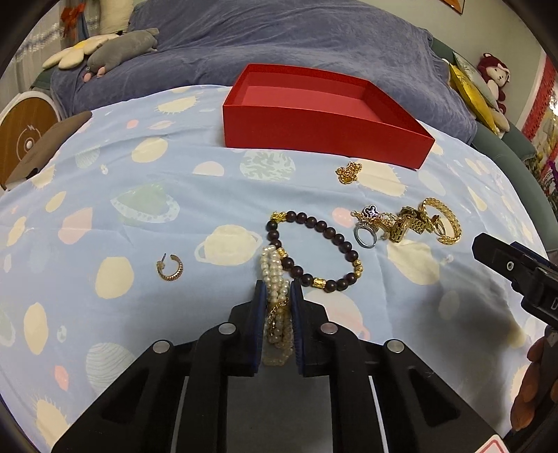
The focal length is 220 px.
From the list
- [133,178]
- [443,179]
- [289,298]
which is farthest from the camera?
[443,179]

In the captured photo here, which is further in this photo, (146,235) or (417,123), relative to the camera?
(417,123)

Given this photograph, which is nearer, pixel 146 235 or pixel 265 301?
pixel 265 301

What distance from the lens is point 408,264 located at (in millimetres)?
149

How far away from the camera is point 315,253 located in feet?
0.48

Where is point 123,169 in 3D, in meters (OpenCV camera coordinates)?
(-0.164, -0.068, 0.175)

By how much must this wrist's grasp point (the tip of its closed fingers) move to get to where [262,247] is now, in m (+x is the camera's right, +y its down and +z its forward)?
(-0.012, -0.026, 0.014)

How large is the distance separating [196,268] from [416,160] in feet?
0.86

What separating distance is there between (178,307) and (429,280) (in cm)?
18.4

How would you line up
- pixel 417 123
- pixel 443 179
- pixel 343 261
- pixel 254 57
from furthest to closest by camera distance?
pixel 254 57 > pixel 443 179 > pixel 417 123 > pixel 343 261

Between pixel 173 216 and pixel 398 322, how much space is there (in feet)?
0.59

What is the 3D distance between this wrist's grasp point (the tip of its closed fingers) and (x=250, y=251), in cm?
3.3

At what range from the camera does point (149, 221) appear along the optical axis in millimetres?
144

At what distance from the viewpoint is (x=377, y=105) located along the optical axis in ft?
1.01

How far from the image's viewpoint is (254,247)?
14.3 cm

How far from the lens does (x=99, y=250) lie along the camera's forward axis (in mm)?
123

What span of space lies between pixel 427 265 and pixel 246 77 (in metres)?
0.38

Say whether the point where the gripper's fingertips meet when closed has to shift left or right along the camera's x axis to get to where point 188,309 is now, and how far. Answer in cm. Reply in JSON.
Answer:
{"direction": "left", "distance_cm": 5.4}

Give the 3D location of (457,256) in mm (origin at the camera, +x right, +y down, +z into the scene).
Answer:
(177, 22, 161)

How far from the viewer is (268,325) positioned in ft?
0.36

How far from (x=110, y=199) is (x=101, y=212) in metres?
0.02

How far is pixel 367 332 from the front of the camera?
0.382 ft

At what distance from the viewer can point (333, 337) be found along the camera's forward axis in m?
0.07

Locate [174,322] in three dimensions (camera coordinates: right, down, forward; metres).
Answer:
(-0.061, 0.051, 0.107)

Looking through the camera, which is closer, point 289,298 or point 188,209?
point 289,298

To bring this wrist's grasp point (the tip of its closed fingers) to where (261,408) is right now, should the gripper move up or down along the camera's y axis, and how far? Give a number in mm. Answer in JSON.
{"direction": "down", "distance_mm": 57}

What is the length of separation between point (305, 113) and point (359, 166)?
0.08 meters
